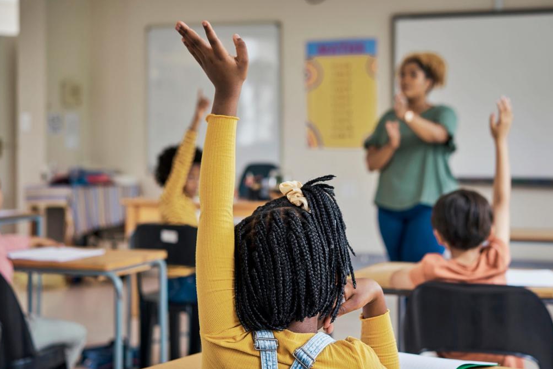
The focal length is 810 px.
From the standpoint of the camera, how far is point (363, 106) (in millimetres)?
6225

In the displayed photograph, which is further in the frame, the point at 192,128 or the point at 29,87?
the point at 29,87

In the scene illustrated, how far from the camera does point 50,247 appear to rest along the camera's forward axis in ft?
10.5

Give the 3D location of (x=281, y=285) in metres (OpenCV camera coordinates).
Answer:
(0.01, 0.14, 1.13)

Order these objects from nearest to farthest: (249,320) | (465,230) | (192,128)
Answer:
1. (249,320)
2. (465,230)
3. (192,128)

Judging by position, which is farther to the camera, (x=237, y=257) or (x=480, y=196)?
(x=480, y=196)

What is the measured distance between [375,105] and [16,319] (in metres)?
4.20

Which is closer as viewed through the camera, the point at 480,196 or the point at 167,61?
the point at 480,196

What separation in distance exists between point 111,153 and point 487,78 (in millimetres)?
3190

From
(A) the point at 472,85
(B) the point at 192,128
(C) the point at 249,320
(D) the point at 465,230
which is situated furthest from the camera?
(A) the point at 472,85

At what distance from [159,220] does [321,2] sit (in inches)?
91.7

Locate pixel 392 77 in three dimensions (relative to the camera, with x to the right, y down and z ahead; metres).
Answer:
(0.88, -0.81, 6.15)

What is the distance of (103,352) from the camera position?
394cm

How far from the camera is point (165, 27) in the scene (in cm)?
676

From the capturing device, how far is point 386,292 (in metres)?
2.29

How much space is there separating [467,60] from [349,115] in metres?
0.99

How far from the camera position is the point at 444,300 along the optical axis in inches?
78.2

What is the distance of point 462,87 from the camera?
5.96m

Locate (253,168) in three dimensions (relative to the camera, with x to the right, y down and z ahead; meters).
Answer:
(-0.16, -0.12, 5.67)

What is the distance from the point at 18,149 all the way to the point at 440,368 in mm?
5666

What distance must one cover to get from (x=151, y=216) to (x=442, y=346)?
3496 millimetres

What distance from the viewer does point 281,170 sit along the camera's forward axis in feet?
21.0

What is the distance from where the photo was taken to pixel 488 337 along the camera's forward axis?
77.3 inches
